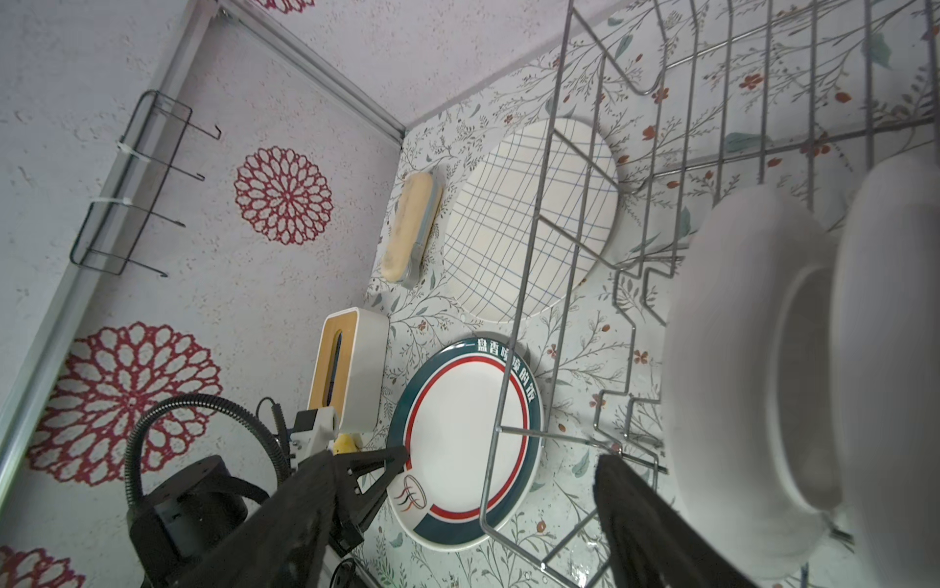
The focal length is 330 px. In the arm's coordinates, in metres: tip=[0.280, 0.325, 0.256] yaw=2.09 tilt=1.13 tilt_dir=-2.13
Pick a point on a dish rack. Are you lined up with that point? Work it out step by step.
Dish rack: at (638, 268)
Going straight down, the gripper lands at: (686, 462)
Offset right in the picture ≈ 0.002 m
Offset up in the picture ≈ 0.152 m
Picture right, in the arm's axes = (cos(yaw), sin(yaw)) = (cos(2.09), sin(2.09)) = (-0.496, 0.868)
Picture up, in the arm's axes = (-sin(yaw), cos(yaw)) = (-0.868, -0.496)
Move = offset right · picture right + offset up · picture up = 0.002 · (-0.496, 0.868) + 0.152 · (-0.868, -0.496) = (-0.133, -0.074) m
Target = tip + move = (0.280, 0.325) + (-0.133, -0.074) = (0.147, 0.251) m
Distance to move = √((-0.133)² + (-0.074)²) = 0.152 m
Lined up (within 0.02 m)? 0.152 ≥ 0.02, so no
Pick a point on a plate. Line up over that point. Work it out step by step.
Plate: at (445, 411)
Going straight down, the gripper lands at: (686, 462)
Offset right in the picture ≈ -0.241 m
Offset up in the picture ≈ 0.051 m
Picture right, in the arm's axes = (cos(yaw), sin(yaw)) = (cos(2.09), sin(2.09)) = (-0.496, 0.868)
Picture up, in the arm's axes = (-sin(yaw), cos(yaw)) = (-0.868, -0.496)
Move = offset right · picture right + offset up · picture up = -0.241 · (-0.496, 0.868) + 0.051 · (-0.868, -0.496) = (0.075, -0.234) m
Target = tip + move = (0.280, 0.325) + (0.075, -0.234) = (0.355, 0.091) m
Distance to move = √(0.075² + (-0.234)²) = 0.246 m
Already lined up (within 0.02 m)? 0.246 ≥ 0.02, so no
